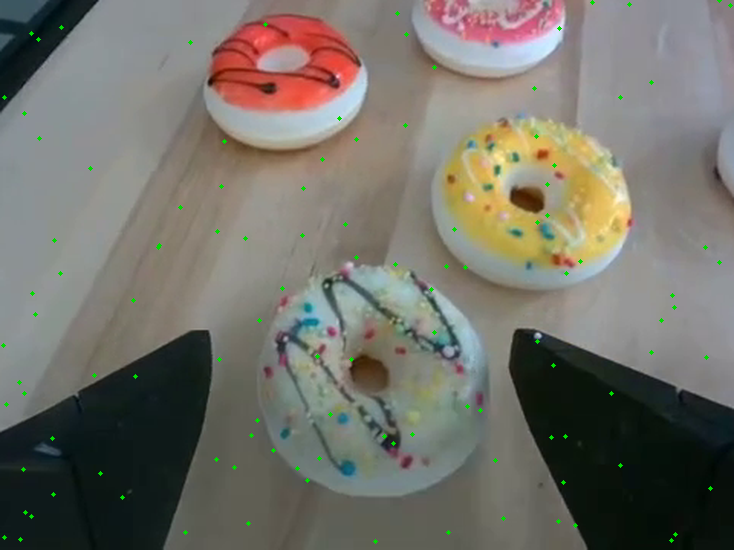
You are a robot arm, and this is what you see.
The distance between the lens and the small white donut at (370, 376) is 10.5 cm.
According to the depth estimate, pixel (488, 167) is 12.7 cm from the camera.
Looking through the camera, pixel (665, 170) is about 15.2 cm away.
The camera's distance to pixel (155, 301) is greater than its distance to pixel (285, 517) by 2.3 cm.
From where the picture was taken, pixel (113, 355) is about 11.8 cm away.
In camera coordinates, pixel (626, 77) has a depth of 17.2 cm.
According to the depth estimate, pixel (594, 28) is 18.5 cm from the camera.
